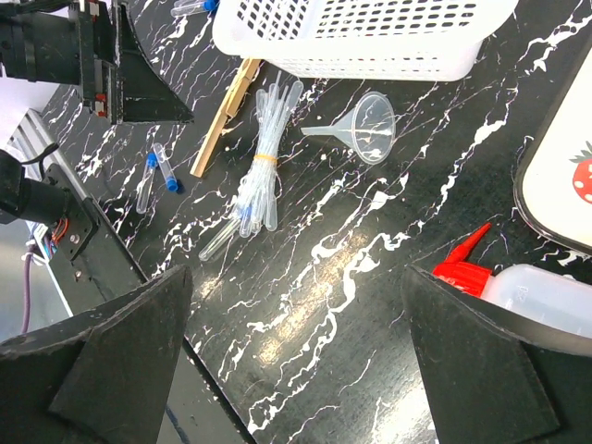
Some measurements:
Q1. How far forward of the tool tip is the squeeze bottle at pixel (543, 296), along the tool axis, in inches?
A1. 1.2 inches

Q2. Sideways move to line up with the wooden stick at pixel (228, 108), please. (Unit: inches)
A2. 3.4 inches to the left

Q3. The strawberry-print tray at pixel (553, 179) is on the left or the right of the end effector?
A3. Right

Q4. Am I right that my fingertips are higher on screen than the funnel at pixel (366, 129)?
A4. No

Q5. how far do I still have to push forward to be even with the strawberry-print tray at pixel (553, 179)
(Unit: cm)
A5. 12.1 centimetres

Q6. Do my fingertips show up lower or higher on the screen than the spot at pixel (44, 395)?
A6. Higher

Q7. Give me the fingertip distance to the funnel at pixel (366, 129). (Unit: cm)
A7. 23.1 centimetres

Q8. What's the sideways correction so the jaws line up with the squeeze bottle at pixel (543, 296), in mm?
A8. 157 millimetres to the right

